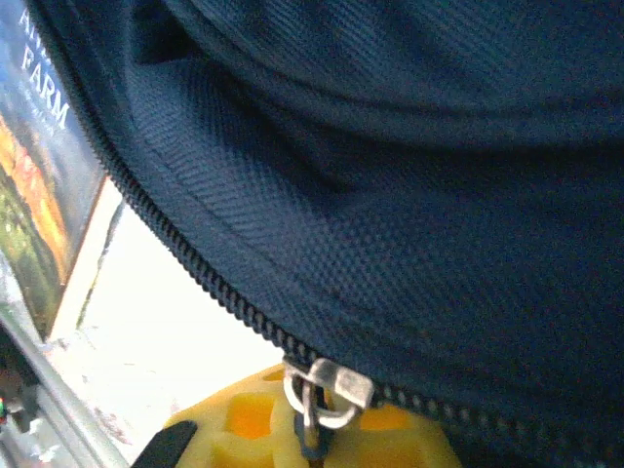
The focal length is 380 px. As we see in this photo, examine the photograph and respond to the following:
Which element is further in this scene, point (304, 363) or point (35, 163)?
point (35, 163)

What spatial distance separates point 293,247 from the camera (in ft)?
0.242

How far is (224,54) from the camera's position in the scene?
0.094m

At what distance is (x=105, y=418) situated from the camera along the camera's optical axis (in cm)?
24.7

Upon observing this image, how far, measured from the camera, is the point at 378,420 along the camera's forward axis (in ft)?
0.237

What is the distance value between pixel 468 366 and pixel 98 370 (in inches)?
9.87

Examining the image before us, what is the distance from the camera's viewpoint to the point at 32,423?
0.331 meters

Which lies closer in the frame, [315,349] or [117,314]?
[315,349]

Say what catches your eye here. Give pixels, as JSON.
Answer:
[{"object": "student bag", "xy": [389, 195]}]

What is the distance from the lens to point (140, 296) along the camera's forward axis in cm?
19.6

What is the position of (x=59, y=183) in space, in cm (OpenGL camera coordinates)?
(-14.0, 2.8, -20.8)

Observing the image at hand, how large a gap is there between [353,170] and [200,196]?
3.4 cm

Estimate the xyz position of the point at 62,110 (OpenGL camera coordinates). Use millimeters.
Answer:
(-131, 65, -197)

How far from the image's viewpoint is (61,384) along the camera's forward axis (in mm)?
282

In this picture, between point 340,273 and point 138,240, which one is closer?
point 340,273

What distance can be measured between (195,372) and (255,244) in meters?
0.128

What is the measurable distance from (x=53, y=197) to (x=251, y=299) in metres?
0.196

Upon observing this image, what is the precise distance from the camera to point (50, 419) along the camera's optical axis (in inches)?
12.17
